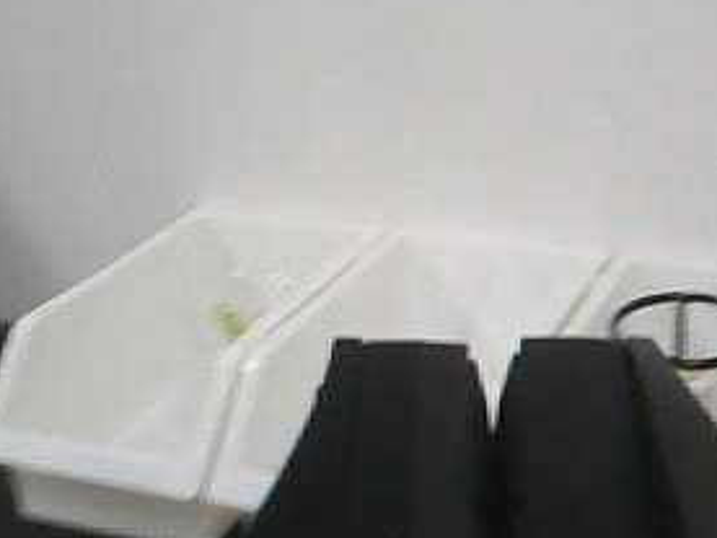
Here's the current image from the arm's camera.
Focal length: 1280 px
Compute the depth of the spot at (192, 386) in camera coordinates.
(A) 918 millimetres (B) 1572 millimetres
A

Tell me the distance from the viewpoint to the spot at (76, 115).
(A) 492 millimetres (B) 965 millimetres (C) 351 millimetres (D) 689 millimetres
B

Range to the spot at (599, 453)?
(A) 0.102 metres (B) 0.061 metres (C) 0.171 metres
A

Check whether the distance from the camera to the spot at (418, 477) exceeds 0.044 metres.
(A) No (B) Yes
B

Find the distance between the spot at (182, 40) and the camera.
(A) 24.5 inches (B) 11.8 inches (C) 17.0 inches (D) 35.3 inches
D

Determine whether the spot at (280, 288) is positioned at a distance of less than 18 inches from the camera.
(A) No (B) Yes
A

